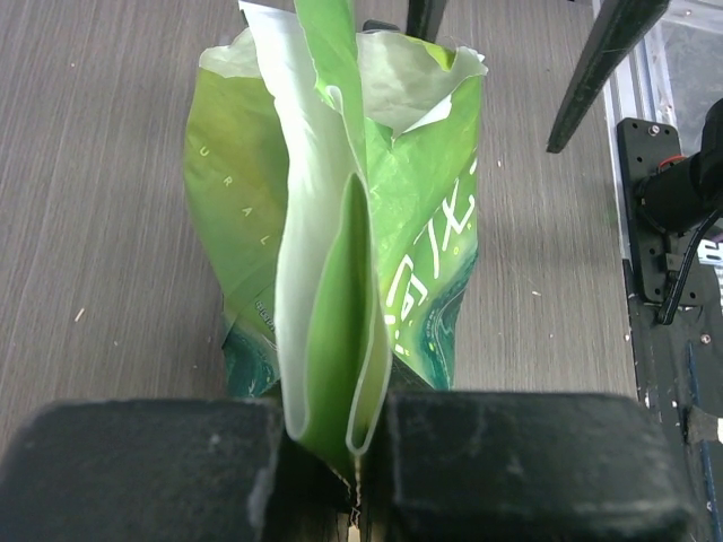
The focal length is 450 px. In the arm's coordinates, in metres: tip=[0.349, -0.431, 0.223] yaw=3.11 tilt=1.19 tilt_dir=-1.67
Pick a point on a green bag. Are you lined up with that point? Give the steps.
Green bag: pixel (330, 166)
Spot straight below the gripper: (309, 375)
Error right in the image ≈ -0.016 m, ignoring height (the point only appears right of the landing spot because of the viewpoint)
Error up in the image ≈ 0.022 m
Image right, in the arm's axes = (cos(yaw), sin(yaw)) = (cos(3.11), sin(3.11)) = (-1.000, 0.032)
Image up, in the arm's axes = (-sin(yaw), cos(yaw)) = (-0.032, -1.000)
Move = error right · image right + error up · image up = -0.016 · (-1.000, 0.032) + 0.022 · (-0.032, -1.000) = (0.015, -0.023) m
Target = tip + move = (0.349, -0.431) + (0.015, -0.023) = (0.364, -0.454) m
Distance to move = √(0.015² + (-0.023)²) = 0.027 m
Lined up (within 0.02 m)? 0.027 ≥ 0.02, so no
